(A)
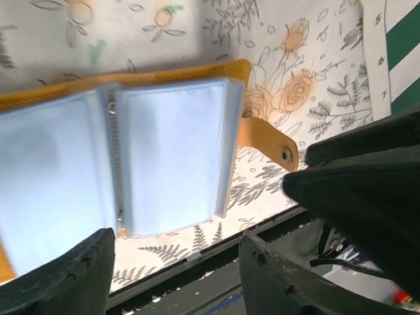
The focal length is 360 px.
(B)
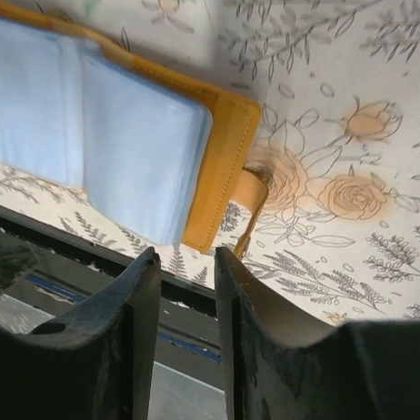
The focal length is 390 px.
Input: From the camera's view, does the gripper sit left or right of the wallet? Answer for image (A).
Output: Right
